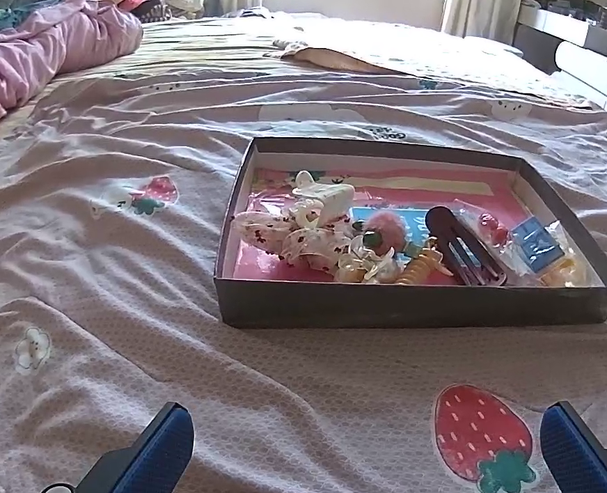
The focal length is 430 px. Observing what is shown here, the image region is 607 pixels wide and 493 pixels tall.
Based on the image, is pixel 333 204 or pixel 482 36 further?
pixel 482 36

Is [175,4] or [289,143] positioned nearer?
[289,143]

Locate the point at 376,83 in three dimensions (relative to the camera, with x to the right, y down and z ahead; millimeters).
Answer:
(120, -288, 710)

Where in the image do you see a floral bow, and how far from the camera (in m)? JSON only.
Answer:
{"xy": [296, 238], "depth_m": 0.297}

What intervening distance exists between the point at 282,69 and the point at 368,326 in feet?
2.35

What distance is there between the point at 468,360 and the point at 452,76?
32.63 inches

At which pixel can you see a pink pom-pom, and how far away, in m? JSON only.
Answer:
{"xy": [390, 228], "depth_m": 0.304}

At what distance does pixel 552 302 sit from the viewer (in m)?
0.26

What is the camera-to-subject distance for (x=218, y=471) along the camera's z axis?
0.18 meters

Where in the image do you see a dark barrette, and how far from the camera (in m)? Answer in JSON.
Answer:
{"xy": [462, 245], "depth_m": 0.311}

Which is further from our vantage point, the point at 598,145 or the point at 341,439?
the point at 598,145

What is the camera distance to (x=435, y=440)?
0.20 metres

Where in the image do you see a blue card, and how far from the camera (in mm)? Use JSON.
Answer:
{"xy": [534, 245], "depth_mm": 301}

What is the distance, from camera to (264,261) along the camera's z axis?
1.088ft

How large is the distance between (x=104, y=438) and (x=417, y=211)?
12.52 inches

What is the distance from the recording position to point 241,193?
369mm

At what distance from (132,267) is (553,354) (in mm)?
310

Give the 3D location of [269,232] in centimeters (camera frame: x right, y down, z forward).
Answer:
(-2.4, -1.0, 29.5)

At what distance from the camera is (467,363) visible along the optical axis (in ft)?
0.80

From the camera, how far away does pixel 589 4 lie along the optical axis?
2034 millimetres

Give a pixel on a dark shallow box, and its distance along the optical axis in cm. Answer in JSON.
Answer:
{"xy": [413, 307], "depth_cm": 25.8}

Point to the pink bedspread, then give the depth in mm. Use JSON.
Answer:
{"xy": [155, 336], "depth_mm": 245}

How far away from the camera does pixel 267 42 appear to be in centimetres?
111.0
